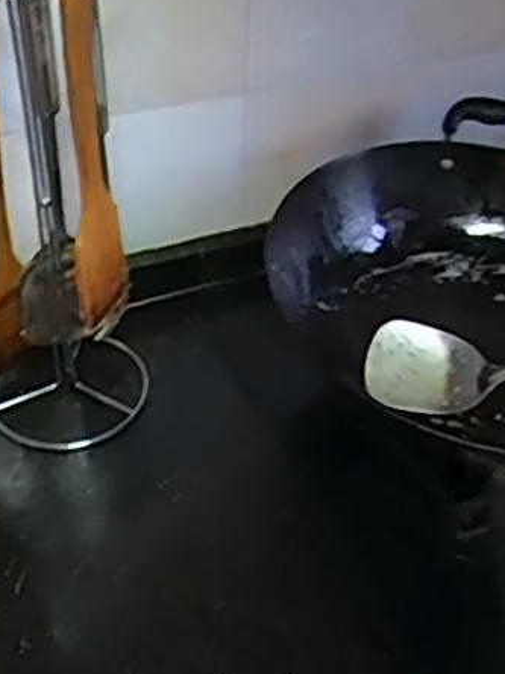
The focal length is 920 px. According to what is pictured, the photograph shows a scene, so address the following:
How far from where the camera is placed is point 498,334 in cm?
81.7

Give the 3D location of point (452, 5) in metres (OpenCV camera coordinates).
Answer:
(0.262, -0.433, 1.179)

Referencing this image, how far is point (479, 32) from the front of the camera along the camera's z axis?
1221mm

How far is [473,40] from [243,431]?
29.21 inches

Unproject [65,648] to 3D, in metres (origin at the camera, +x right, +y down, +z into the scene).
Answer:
(-0.128, 0.214, 0.643)

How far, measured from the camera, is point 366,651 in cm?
64.0

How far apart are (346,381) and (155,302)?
0.886 ft

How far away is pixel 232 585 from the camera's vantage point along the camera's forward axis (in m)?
0.67

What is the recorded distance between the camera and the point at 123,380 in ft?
2.68

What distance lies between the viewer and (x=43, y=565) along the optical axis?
2.248 ft

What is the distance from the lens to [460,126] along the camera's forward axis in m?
0.83

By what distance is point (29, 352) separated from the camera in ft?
2.64

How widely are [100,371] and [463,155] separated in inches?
14.94

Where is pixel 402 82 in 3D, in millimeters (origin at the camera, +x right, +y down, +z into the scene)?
(232, -392, 1395)

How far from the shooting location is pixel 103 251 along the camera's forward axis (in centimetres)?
67.9
